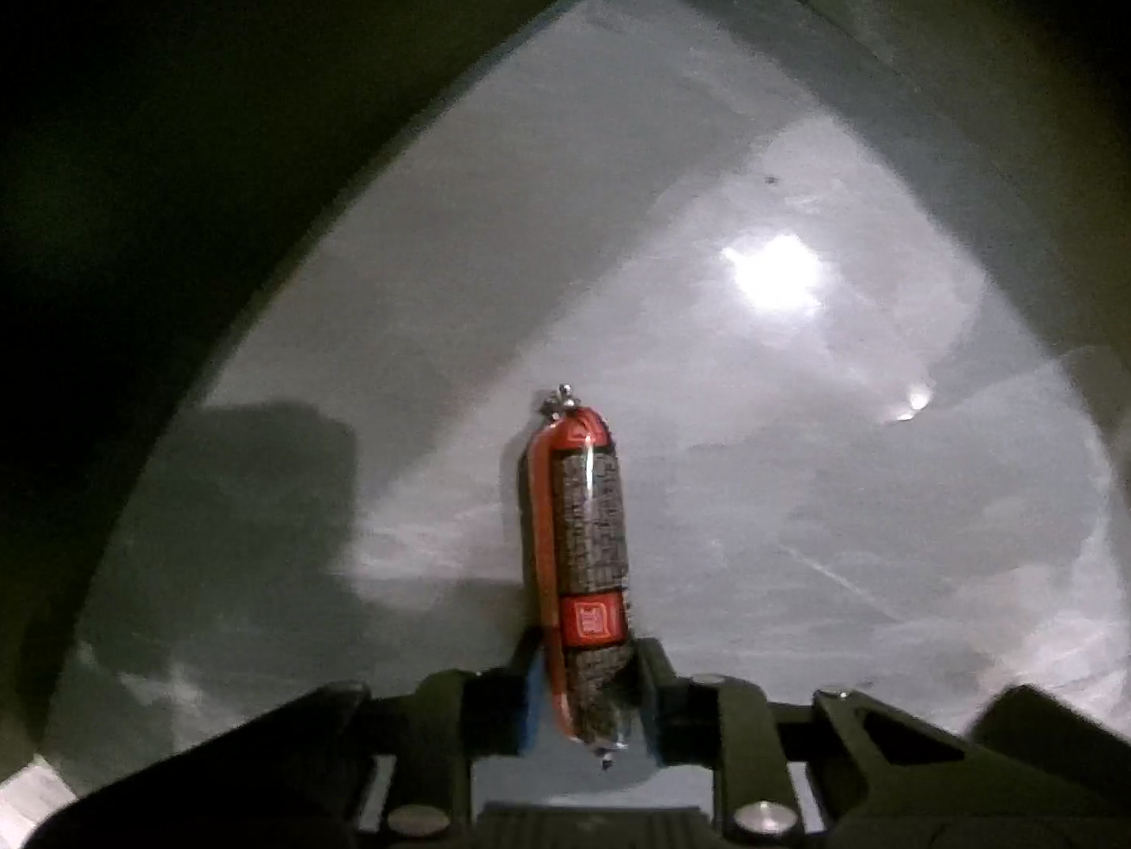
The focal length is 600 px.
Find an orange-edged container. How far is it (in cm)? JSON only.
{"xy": [573, 472], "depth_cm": 11.7}
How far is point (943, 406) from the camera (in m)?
0.125
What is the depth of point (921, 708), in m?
0.138
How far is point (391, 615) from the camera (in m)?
0.129
